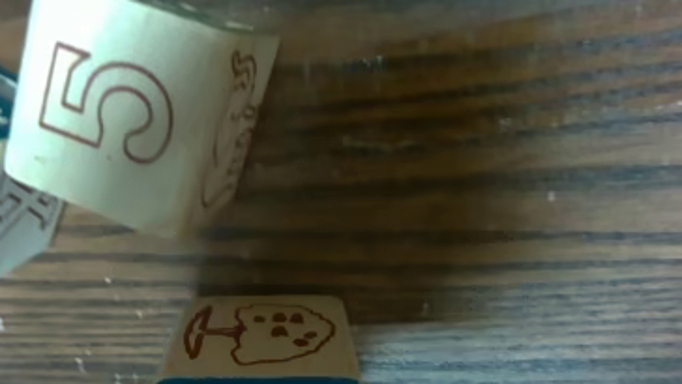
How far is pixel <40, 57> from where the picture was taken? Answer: approximately 8.1 centimetres
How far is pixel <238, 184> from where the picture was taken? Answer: approximately 11.3 centimetres
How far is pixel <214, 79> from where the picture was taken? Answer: approximately 7.9 centimetres
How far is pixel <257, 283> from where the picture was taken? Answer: approximately 11.7 centimetres
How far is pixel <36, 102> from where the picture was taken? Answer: approximately 8.2 centimetres
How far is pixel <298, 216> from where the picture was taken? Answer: approximately 11.3 centimetres
